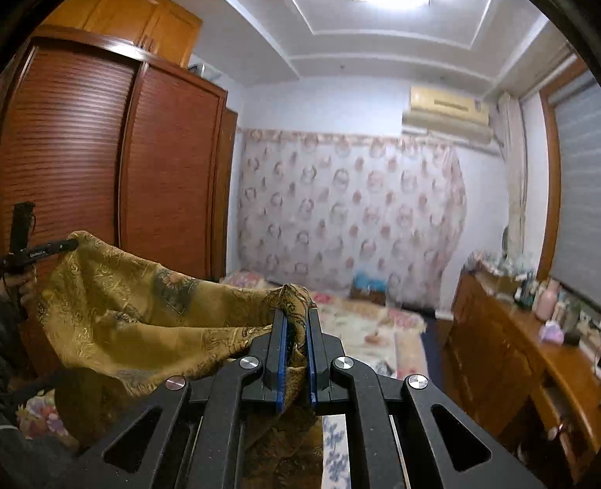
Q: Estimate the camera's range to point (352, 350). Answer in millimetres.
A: 1078 millimetres
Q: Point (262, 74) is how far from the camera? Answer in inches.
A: 75.9 inches
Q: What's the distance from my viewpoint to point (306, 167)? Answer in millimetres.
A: 2115 millimetres
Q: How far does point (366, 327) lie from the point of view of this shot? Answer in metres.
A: 1.298 metres
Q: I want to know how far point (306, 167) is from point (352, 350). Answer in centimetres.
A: 159.3 centimetres
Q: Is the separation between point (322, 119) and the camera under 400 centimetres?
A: Yes
